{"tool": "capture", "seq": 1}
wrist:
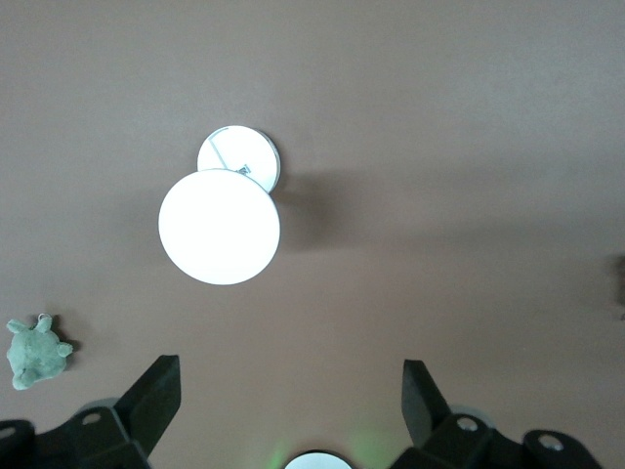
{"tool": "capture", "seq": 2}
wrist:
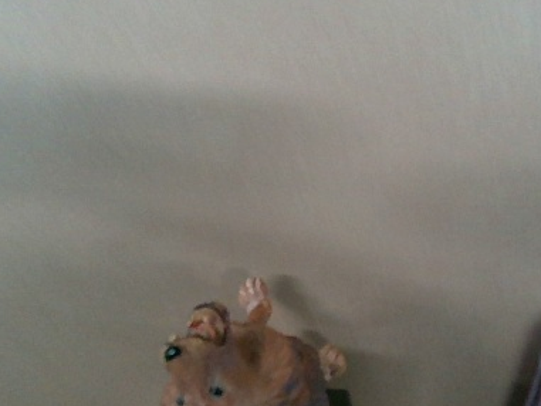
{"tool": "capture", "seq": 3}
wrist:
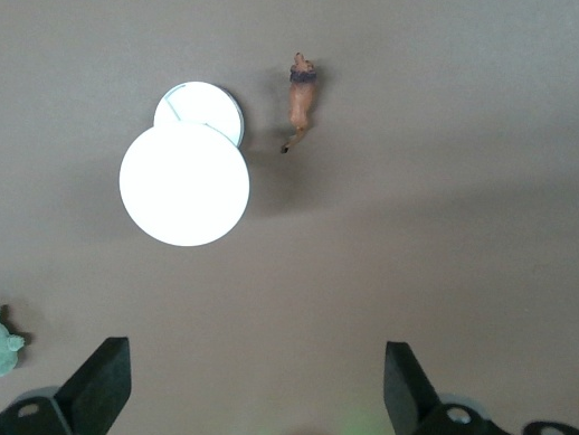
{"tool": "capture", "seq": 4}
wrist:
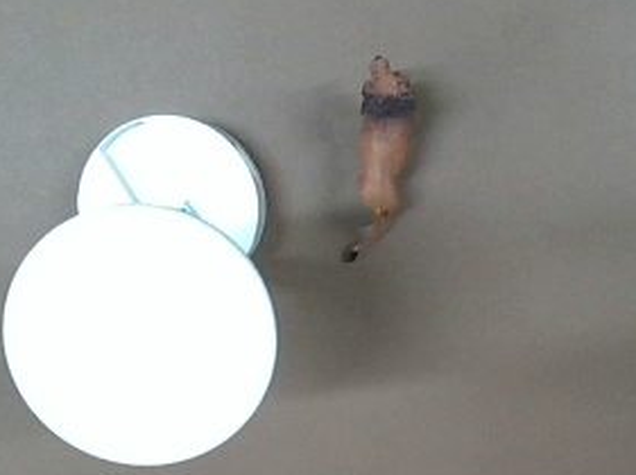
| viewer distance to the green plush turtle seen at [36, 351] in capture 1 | 64 cm |
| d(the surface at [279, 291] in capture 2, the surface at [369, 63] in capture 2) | 7 cm |
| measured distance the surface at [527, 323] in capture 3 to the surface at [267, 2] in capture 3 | 61 cm |
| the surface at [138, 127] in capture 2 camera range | 17 cm |
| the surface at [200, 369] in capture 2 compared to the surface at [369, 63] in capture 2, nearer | the surface at [200, 369] in capture 2 |
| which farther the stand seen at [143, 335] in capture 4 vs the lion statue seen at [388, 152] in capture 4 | the lion statue |
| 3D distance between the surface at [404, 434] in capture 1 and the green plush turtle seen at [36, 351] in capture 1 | 66 cm |
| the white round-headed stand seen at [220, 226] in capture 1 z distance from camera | 37 cm |
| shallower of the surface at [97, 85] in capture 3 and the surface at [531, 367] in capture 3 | the surface at [97, 85] in capture 3 |
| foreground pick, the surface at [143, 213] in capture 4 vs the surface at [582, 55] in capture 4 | the surface at [143, 213] in capture 4 |
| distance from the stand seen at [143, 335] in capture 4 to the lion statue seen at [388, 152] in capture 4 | 22 cm |
